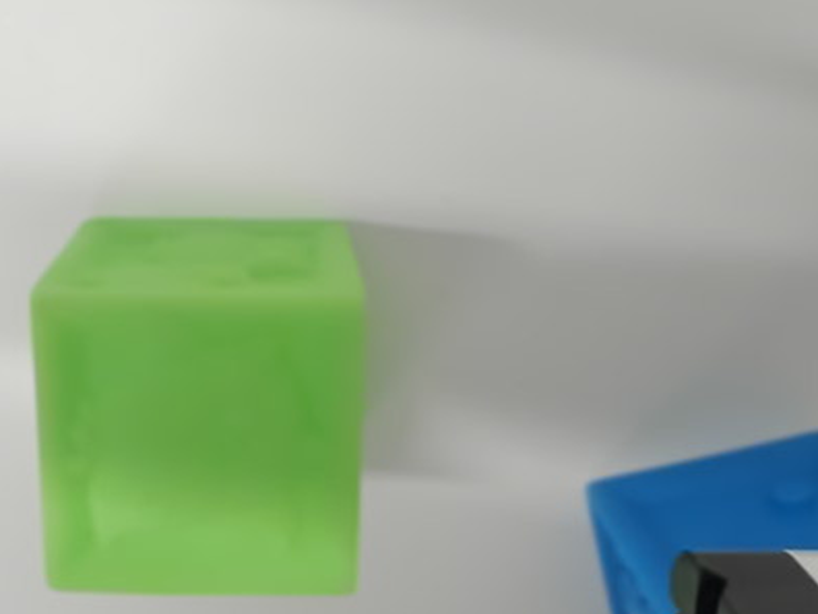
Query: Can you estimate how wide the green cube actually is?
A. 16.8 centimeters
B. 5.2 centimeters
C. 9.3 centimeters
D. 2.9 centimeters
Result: B
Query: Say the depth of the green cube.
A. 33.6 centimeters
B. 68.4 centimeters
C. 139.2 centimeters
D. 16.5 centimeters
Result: D
